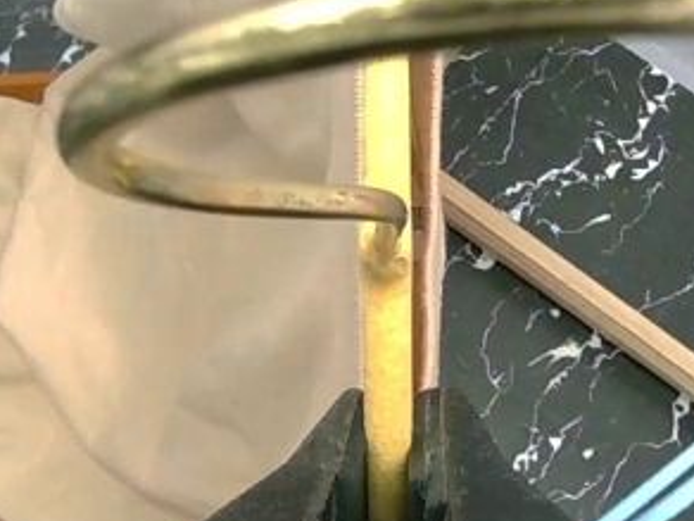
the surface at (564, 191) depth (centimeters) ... 61.5
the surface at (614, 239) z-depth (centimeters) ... 60.3
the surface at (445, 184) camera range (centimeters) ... 56.8
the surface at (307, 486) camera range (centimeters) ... 10.4
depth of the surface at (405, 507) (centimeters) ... 12.2
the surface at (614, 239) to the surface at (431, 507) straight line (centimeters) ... 52.9
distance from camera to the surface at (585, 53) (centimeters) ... 65.3
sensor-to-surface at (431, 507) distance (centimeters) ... 10.3
